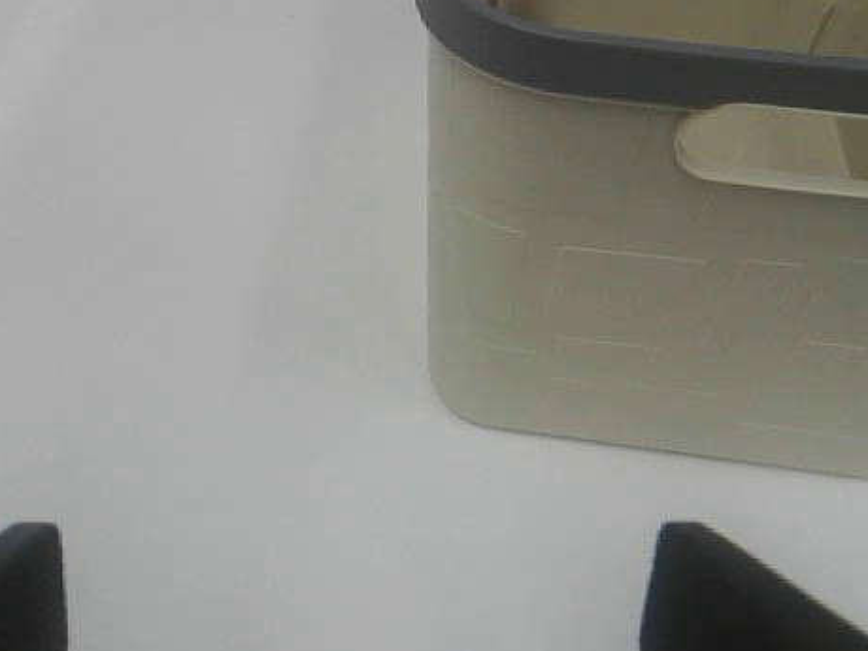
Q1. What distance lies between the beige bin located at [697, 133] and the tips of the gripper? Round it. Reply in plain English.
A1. About 0.21 m from the beige bin located at [697, 133].

